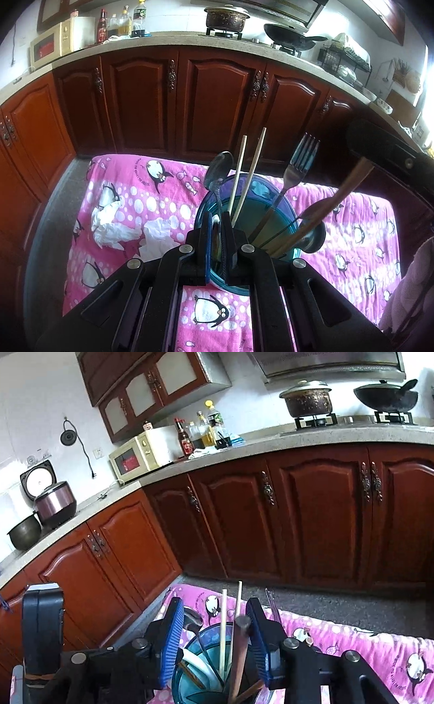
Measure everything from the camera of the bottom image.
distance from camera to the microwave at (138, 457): 1340 millimetres
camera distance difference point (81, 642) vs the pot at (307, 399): 136 millimetres
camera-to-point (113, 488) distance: 1471 millimetres
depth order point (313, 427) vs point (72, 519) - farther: Point (72, 519)
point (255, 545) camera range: 1023 millimetres
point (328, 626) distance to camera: 252 millimetres
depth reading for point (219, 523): 1069 millimetres
